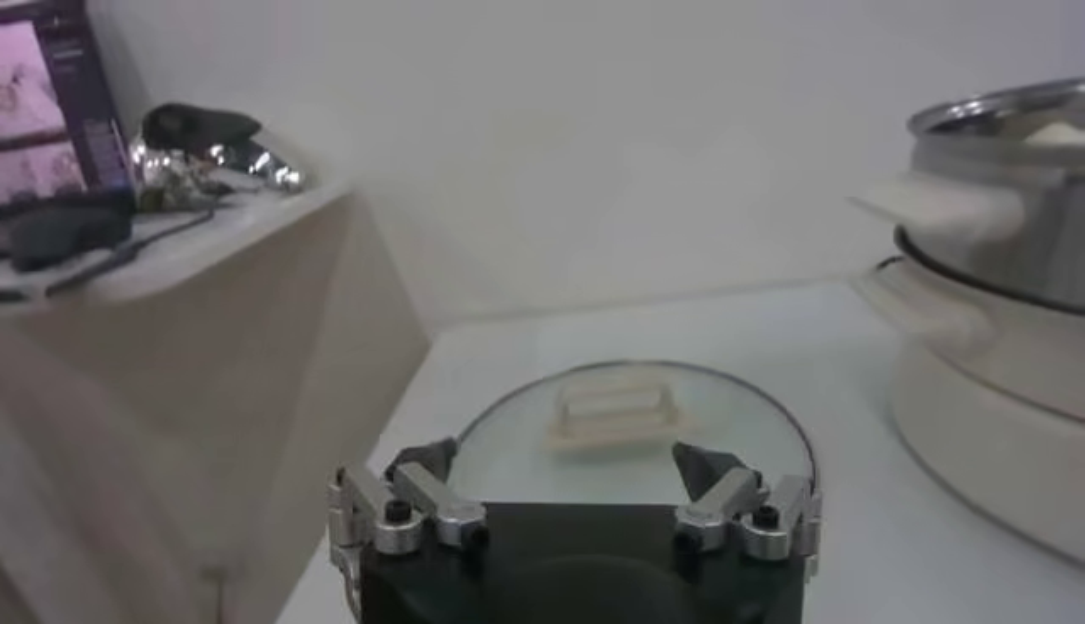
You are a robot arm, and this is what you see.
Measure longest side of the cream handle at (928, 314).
~0.079 m
